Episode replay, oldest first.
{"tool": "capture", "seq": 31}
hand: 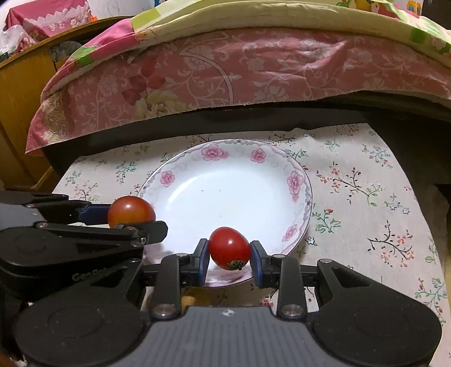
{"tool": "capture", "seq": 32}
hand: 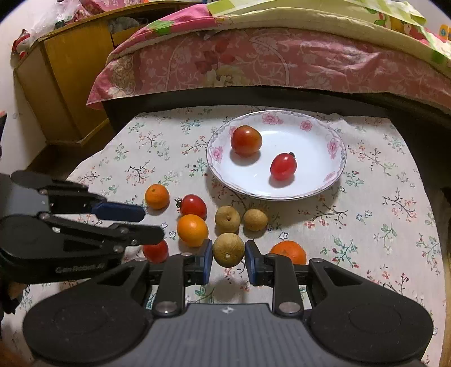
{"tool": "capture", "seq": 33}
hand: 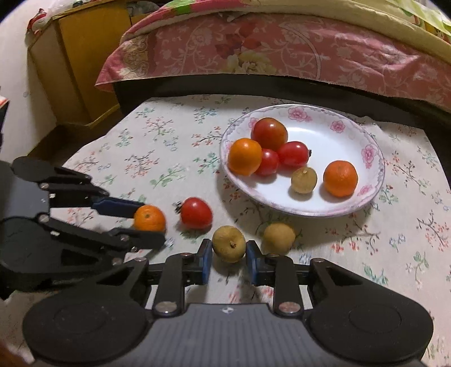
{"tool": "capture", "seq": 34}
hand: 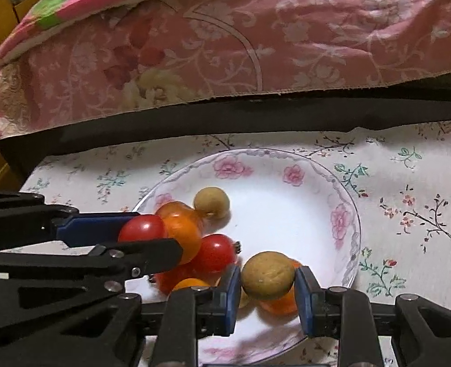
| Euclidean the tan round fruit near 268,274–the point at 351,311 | 0.053 m. |
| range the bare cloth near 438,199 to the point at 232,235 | 0.168 m. |
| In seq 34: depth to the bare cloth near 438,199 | 0.222 m. |
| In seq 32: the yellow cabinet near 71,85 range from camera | 0.574 m. |
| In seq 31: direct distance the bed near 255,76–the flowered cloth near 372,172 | 0.195 m. |
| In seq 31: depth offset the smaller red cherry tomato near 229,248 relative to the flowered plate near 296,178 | -0.081 m. |
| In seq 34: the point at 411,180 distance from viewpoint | 0.237 m. |
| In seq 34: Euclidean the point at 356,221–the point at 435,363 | 0.155 m. |
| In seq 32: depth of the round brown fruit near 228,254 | 0.131 m. |
